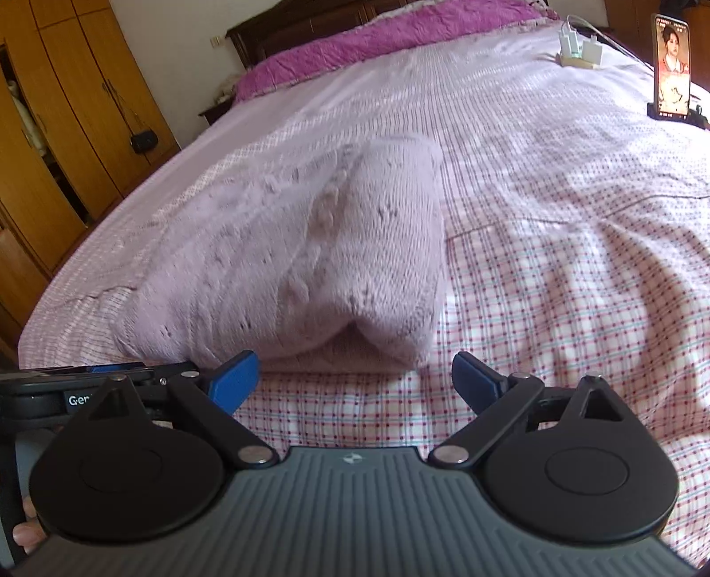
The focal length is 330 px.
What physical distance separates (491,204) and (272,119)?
0.915m

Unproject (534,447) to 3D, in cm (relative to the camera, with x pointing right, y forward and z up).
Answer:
(3.6, 5.3, -3.4)

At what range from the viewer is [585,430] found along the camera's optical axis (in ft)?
0.178

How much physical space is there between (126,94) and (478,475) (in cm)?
296.7

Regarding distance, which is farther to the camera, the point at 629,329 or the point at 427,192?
the point at 427,192

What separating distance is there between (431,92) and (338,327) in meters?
0.649

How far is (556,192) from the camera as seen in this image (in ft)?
0.752

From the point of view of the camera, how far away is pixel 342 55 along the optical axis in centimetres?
130.4

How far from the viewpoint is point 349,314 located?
0.137m

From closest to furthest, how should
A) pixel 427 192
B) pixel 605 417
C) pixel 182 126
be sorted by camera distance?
pixel 605 417 < pixel 427 192 < pixel 182 126

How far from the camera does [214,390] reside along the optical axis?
91 mm

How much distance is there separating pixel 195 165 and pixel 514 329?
923mm

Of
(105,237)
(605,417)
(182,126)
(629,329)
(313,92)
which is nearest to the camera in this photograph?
(605,417)

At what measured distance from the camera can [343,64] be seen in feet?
4.293

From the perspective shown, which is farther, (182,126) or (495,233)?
(182,126)

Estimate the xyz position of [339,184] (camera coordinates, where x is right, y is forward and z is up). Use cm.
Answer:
(-1.0, 19.2, 5.6)

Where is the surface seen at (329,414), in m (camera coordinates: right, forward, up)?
(-0.015, 0.171, -0.074)

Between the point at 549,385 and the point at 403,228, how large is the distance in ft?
0.356

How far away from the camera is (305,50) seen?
53.43 inches

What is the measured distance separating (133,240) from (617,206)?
0.736 metres

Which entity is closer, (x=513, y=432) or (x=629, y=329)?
(x=513, y=432)

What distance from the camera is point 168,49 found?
1.826 m

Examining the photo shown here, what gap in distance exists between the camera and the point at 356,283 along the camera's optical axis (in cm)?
14.0
